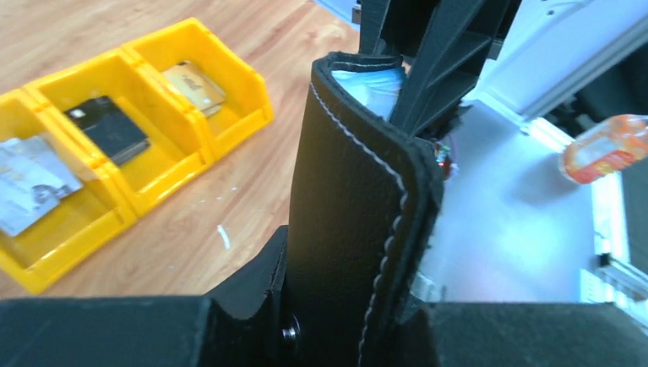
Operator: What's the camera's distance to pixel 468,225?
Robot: Roughly 0.645 metres.
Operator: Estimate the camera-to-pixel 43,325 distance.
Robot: Its depth is about 0.033 metres.
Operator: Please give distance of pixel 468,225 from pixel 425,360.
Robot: It comes to 0.663 metres.
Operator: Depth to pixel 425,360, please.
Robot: Approximately 0.032 metres.
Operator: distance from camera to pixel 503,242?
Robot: Depth: 0.657 metres.
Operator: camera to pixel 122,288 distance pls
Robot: 0.400 metres from the camera.
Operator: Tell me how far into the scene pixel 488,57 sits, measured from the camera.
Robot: The depth is 0.185 metres.
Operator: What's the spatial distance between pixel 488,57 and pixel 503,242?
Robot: Close to 0.556 metres.
